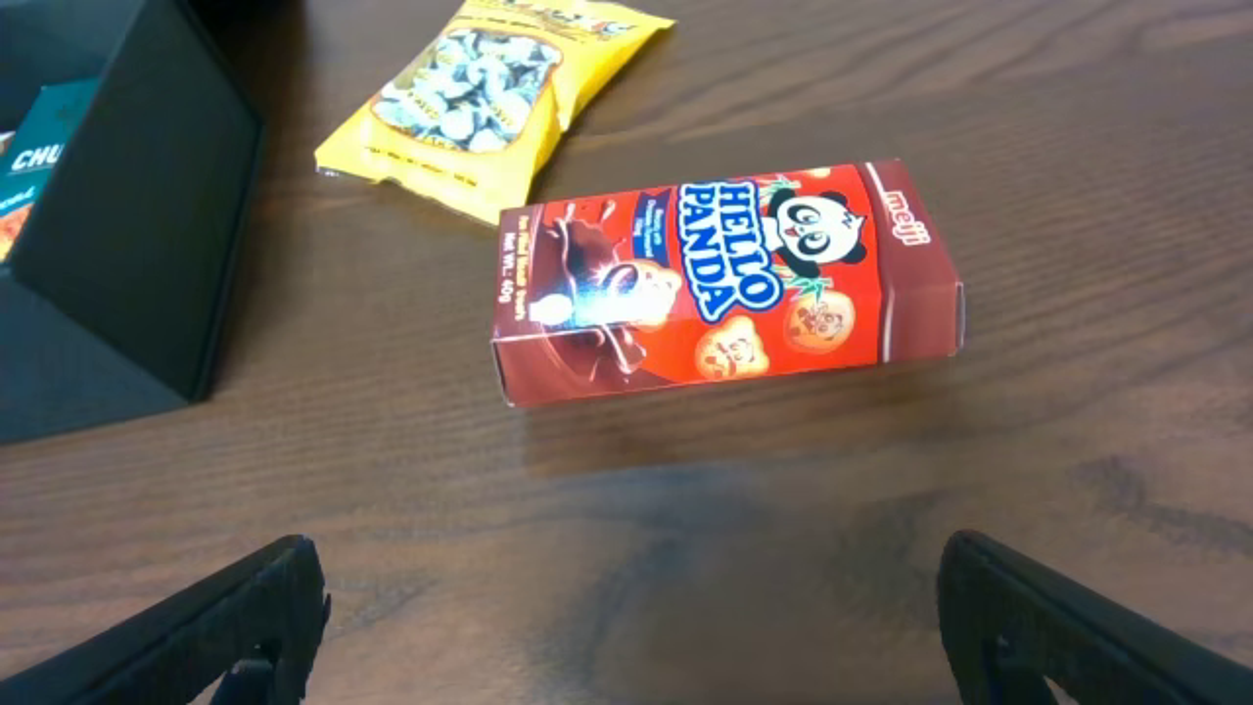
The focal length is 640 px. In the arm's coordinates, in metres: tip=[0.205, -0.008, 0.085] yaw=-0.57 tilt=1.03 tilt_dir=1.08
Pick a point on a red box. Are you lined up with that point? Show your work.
Red box: pixel (725, 284)
Going straight down, the gripper lands at: (665, 673)
Gap right in the picture: about 0.025 m
Gap up in the picture: about 0.099 m
Picture right, in the arm's axes = (cos(yaw), sin(yaw)) = (cos(-0.57), sin(-0.57)) = (0.842, -0.540)
Picture up, in the arm's axes = (-sin(yaw), cos(yaw)) = (0.540, 0.842)
Move = gap right * picture right + gap up * picture up = 0.025 * (0.842, -0.540) + 0.099 * (0.540, 0.842) = (0.075, 0.070) m
Goal = tip + move = (0.205, -0.008) + (0.075, 0.070) = (0.280, 0.062) m
Distance to move = sqrt(0.075^2 + 0.070^2) = 0.103 m
Lined up (within 0.02 m)? 0.103 >= 0.02, so no
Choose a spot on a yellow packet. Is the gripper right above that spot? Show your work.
Yellow packet: pixel (490, 89)
Going straight down, the gripper lands at: (665, 673)
Gap right in the picture: about -0.070 m
Gap up in the picture: about 0.238 m
Picture right, in the arm's axes = (cos(yaw), sin(yaw)) = (cos(-0.57), sin(-0.57)) = (0.842, -0.540)
Picture up, in the arm's axes = (-sin(yaw), cos(yaw)) = (0.540, 0.842)
Move = gap right * picture right + gap up * picture up = -0.070 * (0.842, -0.540) + 0.238 * (0.540, 0.842) = (0.070, 0.238) m
Goal = tip + move = (0.205, -0.008) + (0.070, 0.238) = (0.275, 0.230) m
Distance to move = sqrt(0.070^2 + 0.238^2) = 0.248 m
Lined up (within 0.02 m)? 0.248 >= 0.02, so no
